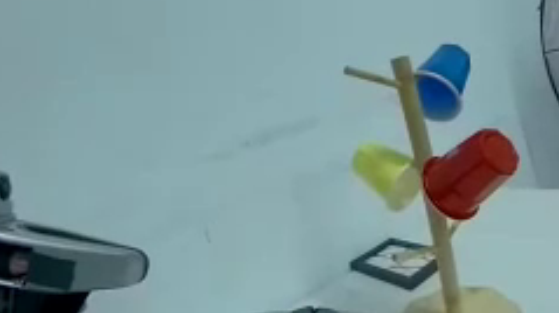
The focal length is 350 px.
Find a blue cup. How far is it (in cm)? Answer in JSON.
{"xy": [443, 75], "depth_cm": 36.7}
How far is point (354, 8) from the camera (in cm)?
69.3
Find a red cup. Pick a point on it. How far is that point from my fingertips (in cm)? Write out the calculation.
Where the fingertips would meet: pixel (299, 310), depth ≈ 10.7 cm
Red cup: pixel (464, 176), depth ≈ 31.1 cm
Forward = object depth - fingertip depth = 31.1 - 10.7 = 20.4 cm
Right of the fingertips ≈ 13.9 cm
Down from the fingertips ≈ -2.4 cm
Straight-line distance = sqrt(forward^2 + right^2 + down^2) = sqrt(20.4^2 + 13.9^2 + (-2.4)^2) = 24.8 cm
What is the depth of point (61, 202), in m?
0.400
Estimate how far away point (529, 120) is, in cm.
107.0
